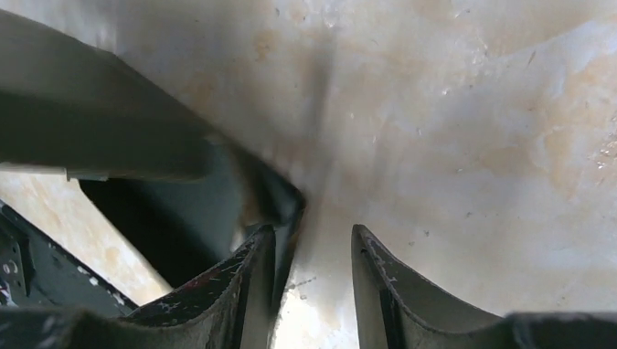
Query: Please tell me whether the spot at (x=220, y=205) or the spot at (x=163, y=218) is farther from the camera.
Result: The spot at (x=163, y=218), I'd say.
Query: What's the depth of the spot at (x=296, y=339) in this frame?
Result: I'd estimate 0.213 m.
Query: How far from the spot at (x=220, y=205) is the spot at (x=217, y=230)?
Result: My estimate is 0.017 m.
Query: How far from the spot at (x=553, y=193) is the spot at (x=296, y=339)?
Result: The distance is about 0.149 m.
